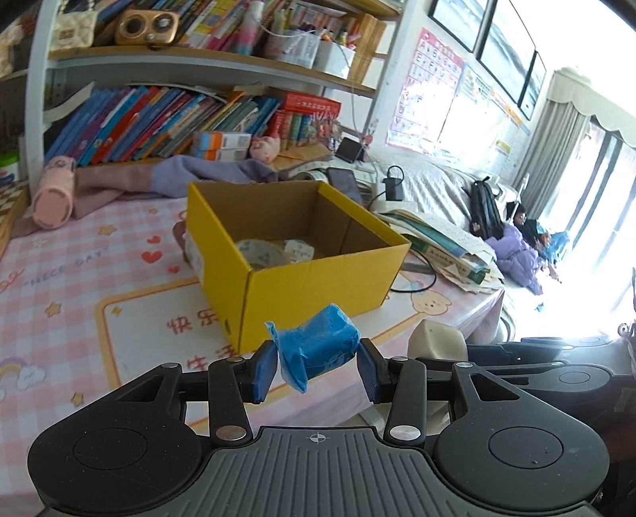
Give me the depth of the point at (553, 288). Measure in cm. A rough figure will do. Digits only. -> 194
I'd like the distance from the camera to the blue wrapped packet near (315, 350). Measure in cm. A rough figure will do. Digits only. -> 13
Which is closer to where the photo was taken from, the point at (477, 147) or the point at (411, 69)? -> point at (411, 69)
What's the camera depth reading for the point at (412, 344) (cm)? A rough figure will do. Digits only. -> 23
